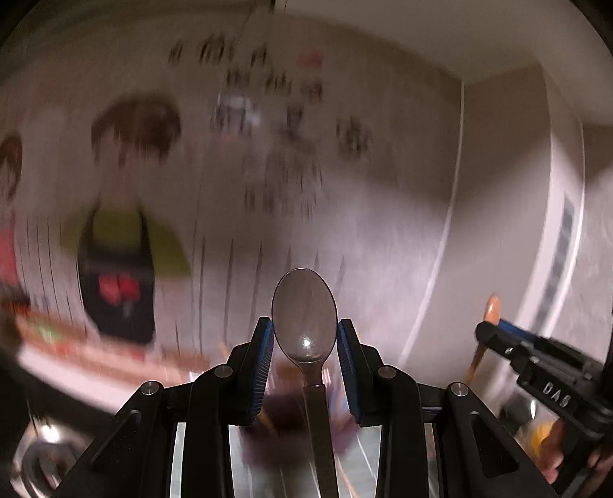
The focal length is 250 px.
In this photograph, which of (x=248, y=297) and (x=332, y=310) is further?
(x=248, y=297)

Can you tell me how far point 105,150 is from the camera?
0.253m

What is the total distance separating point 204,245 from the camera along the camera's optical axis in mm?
322

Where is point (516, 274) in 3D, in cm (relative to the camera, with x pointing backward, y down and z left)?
(-24.0, 3.0, -28.0)

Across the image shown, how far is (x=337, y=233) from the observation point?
14.04 inches

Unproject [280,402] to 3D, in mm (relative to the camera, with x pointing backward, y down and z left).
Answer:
(-322, 233, 40)

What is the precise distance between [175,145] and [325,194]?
0.221 metres

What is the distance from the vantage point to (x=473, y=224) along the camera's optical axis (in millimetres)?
333

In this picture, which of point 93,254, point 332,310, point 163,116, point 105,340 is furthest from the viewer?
point 105,340

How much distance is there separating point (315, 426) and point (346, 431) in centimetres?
26.7

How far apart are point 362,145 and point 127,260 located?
0.389m

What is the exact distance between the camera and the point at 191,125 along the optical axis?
0.277 metres

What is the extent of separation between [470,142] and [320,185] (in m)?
0.290

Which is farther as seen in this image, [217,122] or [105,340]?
[105,340]

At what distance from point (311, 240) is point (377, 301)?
160 millimetres

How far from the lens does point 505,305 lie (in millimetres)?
249

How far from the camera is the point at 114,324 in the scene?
1.043ft

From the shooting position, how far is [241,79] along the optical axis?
273 mm

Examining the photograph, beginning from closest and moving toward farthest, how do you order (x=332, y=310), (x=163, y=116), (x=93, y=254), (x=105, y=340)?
(x=332, y=310), (x=163, y=116), (x=93, y=254), (x=105, y=340)

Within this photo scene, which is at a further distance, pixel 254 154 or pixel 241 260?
pixel 241 260

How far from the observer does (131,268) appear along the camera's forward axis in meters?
0.306

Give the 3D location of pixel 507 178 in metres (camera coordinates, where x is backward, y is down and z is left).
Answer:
(-0.264, -0.108, -0.294)

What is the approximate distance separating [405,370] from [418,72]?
0.565 meters
